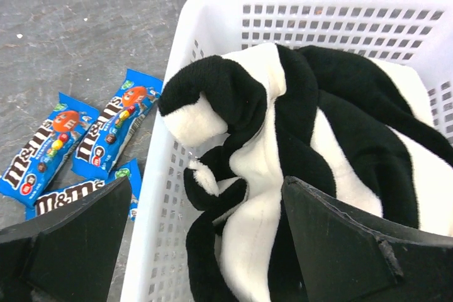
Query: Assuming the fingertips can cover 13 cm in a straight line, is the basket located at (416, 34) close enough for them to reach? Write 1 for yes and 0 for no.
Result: 0
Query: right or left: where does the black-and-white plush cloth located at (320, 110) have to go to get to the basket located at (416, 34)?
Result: Right
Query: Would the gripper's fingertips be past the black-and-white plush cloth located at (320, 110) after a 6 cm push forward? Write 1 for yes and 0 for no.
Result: 0
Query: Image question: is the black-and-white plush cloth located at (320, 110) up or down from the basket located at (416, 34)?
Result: Down
